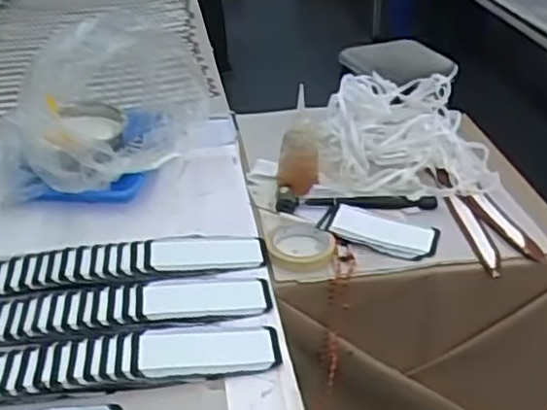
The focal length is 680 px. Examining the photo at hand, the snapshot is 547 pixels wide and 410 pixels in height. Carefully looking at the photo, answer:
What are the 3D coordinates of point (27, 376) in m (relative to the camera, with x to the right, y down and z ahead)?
(-0.268, 0.187, 0.740)

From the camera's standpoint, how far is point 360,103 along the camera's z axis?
114.4 centimetres

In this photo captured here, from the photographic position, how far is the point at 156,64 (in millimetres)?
1288

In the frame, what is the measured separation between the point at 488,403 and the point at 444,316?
186 millimetres

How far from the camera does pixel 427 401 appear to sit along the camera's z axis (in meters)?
1.03

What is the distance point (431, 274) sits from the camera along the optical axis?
3.048 ft

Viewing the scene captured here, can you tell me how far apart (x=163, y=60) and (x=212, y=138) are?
18.7cm

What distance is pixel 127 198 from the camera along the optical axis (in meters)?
1.03

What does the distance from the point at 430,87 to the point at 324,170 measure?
25.9 cm

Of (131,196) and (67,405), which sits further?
(131,196)

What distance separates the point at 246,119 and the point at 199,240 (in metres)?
0.44

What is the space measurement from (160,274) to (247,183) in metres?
0.28

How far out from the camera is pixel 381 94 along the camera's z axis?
1.23m

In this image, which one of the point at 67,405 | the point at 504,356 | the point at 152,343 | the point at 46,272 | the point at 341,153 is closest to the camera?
the point at 67,405

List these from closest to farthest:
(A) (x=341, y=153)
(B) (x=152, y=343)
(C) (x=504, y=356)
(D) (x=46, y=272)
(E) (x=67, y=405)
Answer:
(E) (x=67, y=405), (B) (x=152, y=343), (D) (x=46, y=272), (C) (x=504, y=356), (A) (x=341, y=153)

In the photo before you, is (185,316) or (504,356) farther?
(504,356)

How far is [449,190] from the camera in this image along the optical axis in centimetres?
105.5

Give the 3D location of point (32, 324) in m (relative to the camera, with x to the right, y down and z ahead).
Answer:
(-0.290, 0.143, 0.818)

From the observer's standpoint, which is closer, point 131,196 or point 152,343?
point 152,343

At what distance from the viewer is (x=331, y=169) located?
1.12 metres

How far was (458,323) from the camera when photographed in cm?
96.3

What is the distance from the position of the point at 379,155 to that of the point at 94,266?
0.48 m

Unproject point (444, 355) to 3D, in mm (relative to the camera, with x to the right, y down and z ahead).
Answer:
(245, 215, 987)
